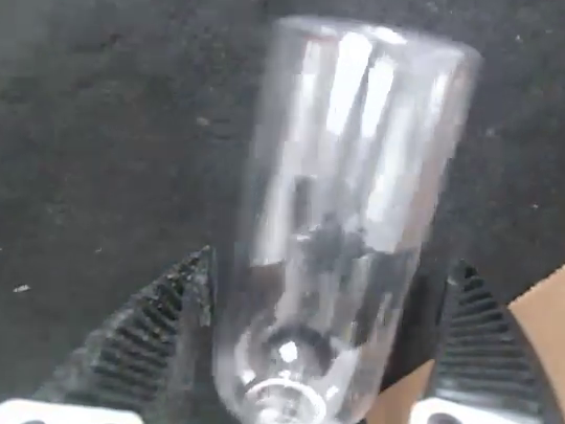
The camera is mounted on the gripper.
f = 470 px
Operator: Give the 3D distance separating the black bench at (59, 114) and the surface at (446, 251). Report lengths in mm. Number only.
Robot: 112
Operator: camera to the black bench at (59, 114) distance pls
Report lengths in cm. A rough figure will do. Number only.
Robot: 12
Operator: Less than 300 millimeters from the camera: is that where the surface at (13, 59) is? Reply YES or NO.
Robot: YES
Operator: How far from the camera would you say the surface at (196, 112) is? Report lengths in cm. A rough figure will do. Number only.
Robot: 12
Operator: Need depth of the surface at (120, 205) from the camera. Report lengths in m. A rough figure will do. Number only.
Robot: 0.13
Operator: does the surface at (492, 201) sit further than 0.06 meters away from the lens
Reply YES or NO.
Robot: YES
